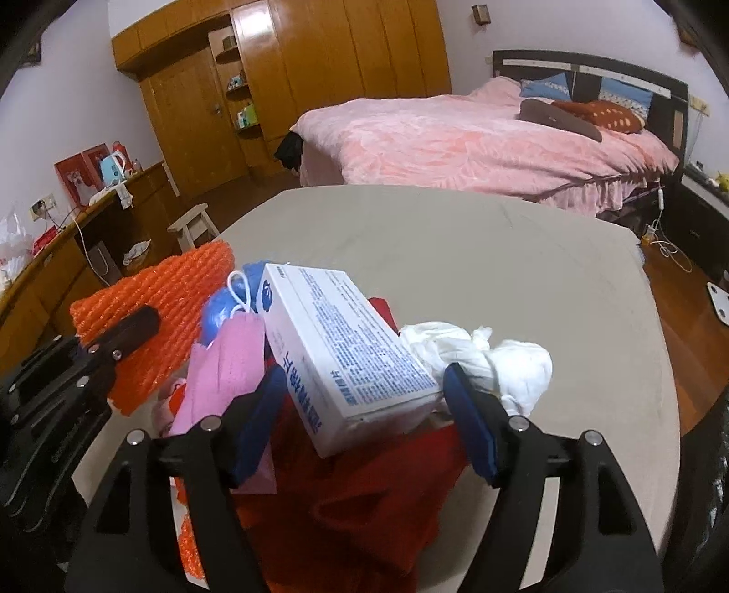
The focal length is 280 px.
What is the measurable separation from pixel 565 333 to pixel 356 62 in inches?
126.24

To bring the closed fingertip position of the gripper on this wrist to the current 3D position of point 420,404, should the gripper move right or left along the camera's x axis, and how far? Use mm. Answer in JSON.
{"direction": "right", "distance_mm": 22}

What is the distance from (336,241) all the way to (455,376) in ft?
0.74

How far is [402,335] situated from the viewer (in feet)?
0.47

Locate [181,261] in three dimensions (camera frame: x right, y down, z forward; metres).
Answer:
(-0.119, -0.025, 0.151)

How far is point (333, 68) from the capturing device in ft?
6.99

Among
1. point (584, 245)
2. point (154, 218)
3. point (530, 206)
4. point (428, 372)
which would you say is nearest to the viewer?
point (428, 372)

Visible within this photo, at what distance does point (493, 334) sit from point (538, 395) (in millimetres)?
77

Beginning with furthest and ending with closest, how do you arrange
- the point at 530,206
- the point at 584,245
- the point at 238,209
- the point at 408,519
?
1. the point at 238,209
2. the point at 530,206
3. the point at 584,245
4. the point at 408,519

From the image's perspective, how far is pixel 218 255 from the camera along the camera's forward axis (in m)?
0.18

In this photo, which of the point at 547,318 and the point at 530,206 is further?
the point at 530,206

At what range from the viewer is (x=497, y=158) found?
20.02 inches

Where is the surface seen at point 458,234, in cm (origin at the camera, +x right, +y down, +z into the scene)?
(9.4, -6.6, 26.7)

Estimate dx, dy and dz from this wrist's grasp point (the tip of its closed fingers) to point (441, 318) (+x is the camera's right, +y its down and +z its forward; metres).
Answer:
(0.053, -0.023, 0.065)

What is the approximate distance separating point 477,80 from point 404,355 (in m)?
3.37

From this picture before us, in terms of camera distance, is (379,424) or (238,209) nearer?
(379,424)

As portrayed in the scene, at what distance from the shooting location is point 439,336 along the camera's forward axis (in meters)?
0.13

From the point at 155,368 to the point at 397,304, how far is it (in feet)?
0.57

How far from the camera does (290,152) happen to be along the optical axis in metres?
1.50

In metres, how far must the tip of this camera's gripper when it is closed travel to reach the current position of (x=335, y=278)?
0.06

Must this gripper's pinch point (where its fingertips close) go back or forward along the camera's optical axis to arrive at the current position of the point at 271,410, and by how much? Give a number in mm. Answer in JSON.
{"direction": "back", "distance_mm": 37}

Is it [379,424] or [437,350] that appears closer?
[379,424]

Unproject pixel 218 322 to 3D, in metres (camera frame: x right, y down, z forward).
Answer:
(-0.084, 0.013, 0.144)

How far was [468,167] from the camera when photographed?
50.5 cm

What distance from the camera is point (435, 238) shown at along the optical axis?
269 millimetres

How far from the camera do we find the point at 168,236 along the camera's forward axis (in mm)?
1519

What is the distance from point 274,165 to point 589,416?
3.19m
